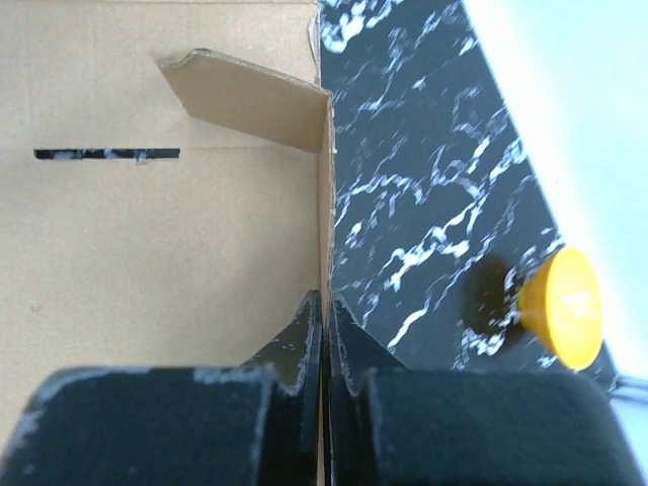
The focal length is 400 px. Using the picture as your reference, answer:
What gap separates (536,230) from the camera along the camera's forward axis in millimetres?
470

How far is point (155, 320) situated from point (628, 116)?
19.43 inches

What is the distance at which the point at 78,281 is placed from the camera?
0.531 ft

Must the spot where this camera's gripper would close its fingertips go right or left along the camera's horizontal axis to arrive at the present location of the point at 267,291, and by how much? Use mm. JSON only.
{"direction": "left", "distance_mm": 23}

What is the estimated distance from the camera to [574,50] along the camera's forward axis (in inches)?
16.20

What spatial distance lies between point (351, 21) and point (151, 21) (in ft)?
0.676

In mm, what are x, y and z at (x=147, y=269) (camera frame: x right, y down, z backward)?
(-76, 9, -165)

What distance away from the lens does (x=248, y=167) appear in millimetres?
167

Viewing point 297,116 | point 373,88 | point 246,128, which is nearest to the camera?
point 297,116

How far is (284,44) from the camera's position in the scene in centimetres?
16.4

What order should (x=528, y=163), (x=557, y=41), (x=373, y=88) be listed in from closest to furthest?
(x=373, y=88) < (x=557, y=41) < (x=528, y=163)

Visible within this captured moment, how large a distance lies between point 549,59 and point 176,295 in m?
0.465

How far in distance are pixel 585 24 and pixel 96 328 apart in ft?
1.620

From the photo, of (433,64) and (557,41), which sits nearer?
(433,64)

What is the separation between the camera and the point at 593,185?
0.480 meters

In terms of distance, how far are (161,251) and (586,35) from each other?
46.0 cm

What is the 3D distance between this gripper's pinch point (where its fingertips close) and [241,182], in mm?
61

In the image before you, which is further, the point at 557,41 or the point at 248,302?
the point at 557,41

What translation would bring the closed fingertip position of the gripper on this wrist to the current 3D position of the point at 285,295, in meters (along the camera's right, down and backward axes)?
(-0.016, 0.001, -0.016)

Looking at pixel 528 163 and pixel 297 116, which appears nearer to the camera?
pixel 297 116

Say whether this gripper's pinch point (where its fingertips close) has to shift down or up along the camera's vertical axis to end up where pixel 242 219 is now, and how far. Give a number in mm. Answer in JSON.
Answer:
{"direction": "up", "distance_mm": 31}

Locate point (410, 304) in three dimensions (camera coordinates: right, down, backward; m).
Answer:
(0.069, 0.048, -0.333)

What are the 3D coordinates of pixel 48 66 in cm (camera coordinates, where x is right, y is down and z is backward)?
(-11.5, -7.4, -16.1)

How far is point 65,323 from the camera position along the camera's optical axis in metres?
0.161

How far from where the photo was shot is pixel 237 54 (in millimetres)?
164

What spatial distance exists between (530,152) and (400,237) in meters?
0.258

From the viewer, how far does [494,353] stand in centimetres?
39.9
